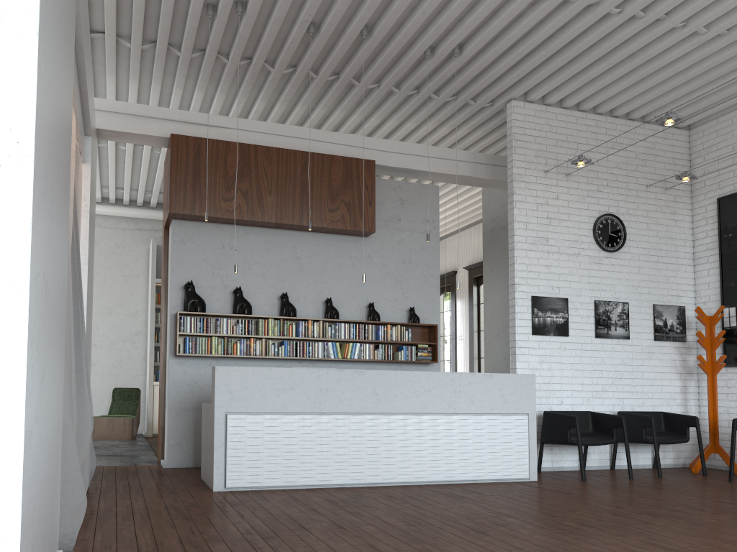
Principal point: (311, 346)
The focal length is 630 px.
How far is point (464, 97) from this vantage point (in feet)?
25.4

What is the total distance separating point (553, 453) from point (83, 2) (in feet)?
21.8

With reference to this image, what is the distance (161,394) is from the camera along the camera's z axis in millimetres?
7750

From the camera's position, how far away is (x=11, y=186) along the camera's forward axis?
203 centimetres

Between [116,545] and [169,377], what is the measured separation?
3729 mm

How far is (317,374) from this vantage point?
239 inches

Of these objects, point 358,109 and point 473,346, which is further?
point 473,346

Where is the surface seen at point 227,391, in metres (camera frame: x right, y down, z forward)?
(-0.77, 0.42, 5.81)

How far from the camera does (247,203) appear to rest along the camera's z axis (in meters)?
7.49

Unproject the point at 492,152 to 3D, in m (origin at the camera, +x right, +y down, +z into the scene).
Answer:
(2.78, -2.92, 9.54)

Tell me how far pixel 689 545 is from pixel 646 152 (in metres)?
6.17

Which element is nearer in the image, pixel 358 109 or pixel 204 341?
pixel 204 341

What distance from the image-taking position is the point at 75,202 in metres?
5.38

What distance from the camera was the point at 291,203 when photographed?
766 cm

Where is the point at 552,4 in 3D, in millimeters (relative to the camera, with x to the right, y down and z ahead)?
(2281, -3179, 5871)

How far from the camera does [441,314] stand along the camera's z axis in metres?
15.2

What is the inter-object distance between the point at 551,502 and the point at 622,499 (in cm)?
71

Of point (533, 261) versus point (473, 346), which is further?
point (473, 346)

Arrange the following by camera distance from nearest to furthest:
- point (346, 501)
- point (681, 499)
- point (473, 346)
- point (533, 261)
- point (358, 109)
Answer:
point (346, 501), point (681, 499), point (533, 261), point (358, 109), point (473, 346)

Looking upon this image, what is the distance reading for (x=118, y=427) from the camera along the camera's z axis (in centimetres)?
1099

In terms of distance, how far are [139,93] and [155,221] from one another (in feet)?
16.1

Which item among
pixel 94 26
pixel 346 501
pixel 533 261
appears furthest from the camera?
pixel 533 261

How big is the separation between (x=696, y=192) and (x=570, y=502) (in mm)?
5421
